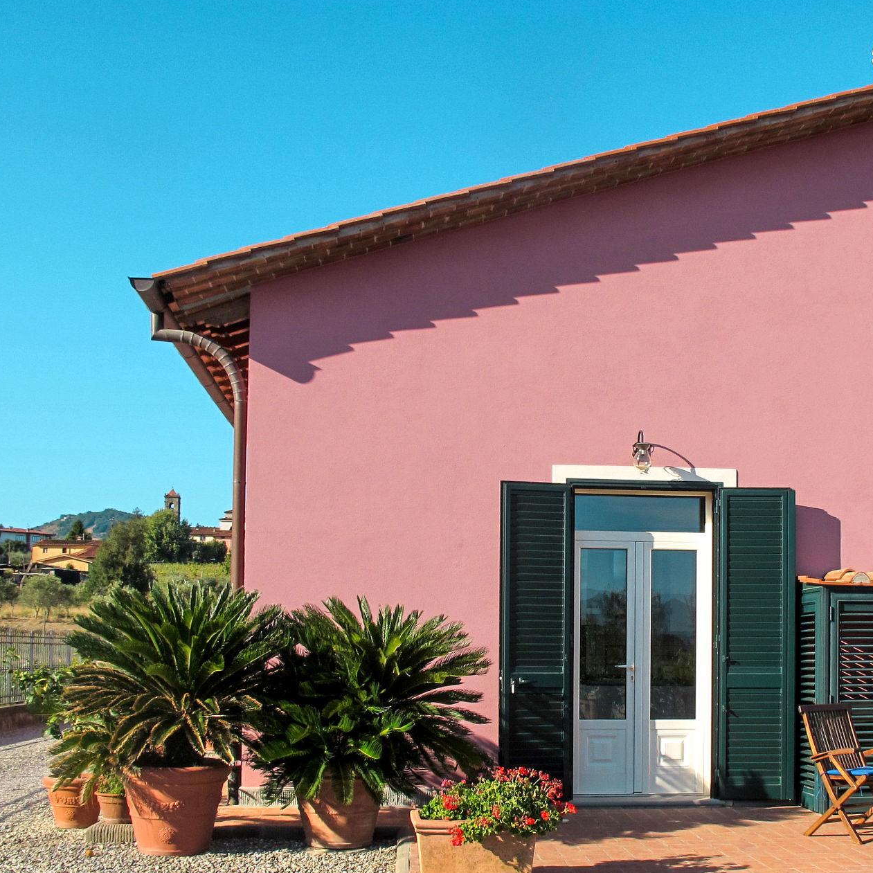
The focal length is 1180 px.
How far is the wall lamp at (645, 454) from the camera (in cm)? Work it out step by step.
Endpoints: (642, 430), (646, 473)
True size ≈ 32.4 cm
Apparent size = √((646 − 642)² + (473 − 430)²) = 43 px
Distance = focal length × true size ÷ apparent size = 1180 × 32.4 ÷ 43 = 889.1 cm
